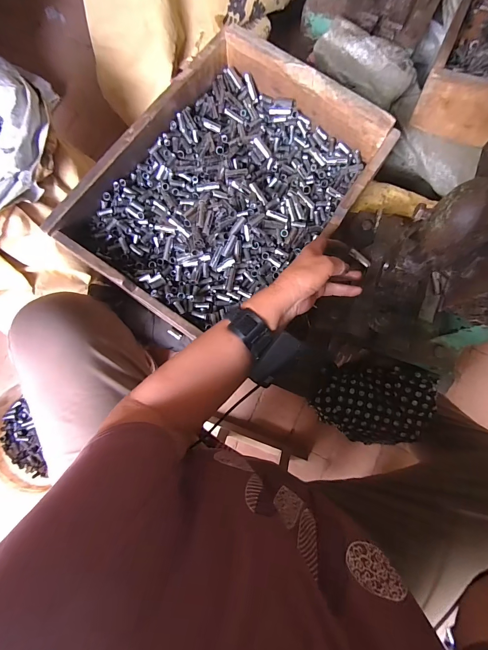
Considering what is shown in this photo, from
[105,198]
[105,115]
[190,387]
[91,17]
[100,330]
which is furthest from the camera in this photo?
[105,115]

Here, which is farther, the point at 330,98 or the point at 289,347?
the point at 330,98

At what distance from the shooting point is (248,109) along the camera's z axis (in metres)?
0.564

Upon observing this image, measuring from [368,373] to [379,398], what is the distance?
4.3 centimetres

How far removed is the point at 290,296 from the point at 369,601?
0.296m

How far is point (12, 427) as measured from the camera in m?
0.674

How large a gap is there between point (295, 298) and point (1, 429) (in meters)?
0.676

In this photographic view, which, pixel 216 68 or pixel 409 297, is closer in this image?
pixel 409 297

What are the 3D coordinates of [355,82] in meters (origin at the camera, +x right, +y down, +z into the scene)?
(0.194, -0.423, 0.552)

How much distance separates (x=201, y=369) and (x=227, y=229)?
10.27 inches

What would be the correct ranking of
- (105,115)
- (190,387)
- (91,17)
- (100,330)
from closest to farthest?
1. (190,387)
2. (100,330)
3. (91,17)
4. (105,115)

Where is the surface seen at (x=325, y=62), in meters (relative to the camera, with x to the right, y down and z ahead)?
(0.145, -0.466, 0.562)

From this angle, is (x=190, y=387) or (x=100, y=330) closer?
(x=190, y=387)

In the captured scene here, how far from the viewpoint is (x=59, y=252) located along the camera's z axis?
55.0cm

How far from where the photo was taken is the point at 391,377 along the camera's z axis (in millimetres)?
515

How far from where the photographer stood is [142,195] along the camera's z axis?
1.720 ft

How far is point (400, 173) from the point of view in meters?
0.677

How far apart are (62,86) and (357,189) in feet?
3.620

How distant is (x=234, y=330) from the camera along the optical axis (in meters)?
0.374

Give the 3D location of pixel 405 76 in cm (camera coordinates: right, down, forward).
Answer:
(28.3, -43.5, 55.5)

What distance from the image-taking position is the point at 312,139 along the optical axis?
1.821 feet

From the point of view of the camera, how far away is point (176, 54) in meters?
0.667

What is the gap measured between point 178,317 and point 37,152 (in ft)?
1.200
